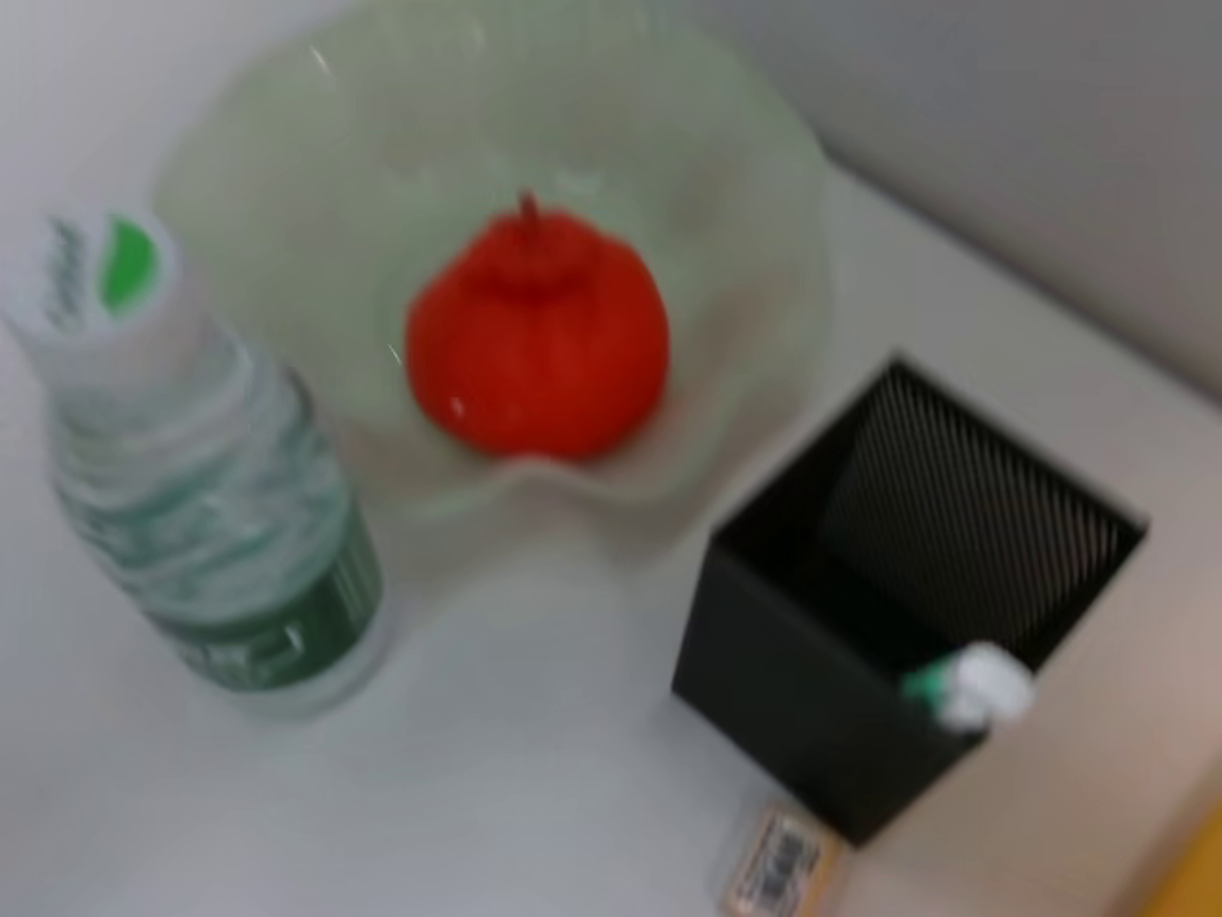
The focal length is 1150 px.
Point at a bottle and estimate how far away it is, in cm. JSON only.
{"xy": [201, 486], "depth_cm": 23.9}
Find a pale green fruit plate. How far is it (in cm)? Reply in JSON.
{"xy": [363, 151], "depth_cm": 42.4}
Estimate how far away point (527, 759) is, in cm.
33.8
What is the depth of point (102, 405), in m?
0.218
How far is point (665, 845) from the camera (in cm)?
32.8
